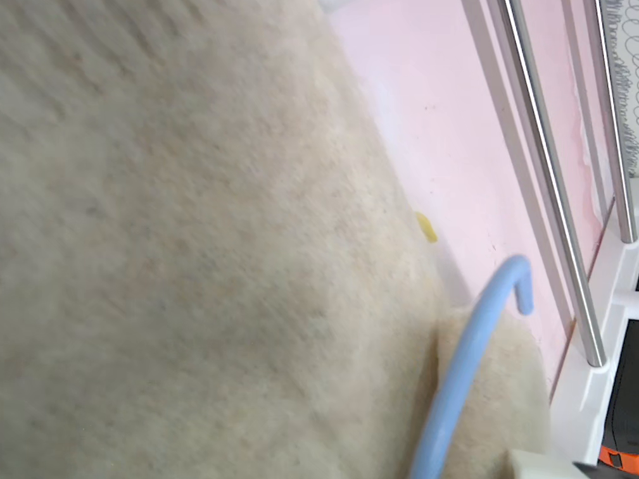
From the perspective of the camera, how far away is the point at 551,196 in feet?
0.840

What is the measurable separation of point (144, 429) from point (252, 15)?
94 mm

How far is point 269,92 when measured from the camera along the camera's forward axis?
122 millimetres

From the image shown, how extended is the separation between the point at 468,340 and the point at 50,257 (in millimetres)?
79

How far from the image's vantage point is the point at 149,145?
10.1cm

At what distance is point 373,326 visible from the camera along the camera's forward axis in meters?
0.148

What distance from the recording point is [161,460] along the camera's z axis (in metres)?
0.104

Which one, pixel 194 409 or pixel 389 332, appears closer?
pixel 194 409

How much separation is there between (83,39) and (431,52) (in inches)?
6.97

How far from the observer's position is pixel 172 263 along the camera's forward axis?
102mm

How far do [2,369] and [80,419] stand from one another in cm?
1.6

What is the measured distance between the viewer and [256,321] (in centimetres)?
11.9

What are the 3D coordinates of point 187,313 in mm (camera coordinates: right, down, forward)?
(-28, 16, 105)

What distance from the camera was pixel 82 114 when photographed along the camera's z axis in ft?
0.303

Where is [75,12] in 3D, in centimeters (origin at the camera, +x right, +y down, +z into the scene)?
(-4.1, -3.6, 9.1)

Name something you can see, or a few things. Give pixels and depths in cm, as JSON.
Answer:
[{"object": "scarf", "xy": [85, 243], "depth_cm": 9.1}]

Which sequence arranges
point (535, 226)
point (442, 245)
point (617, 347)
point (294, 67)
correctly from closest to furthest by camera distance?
1. point (294, 67)
2. point (442, 245)
3. point (535, 226)
4. point (617, 347)

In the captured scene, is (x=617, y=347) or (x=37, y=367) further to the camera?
(x=617, y=347)
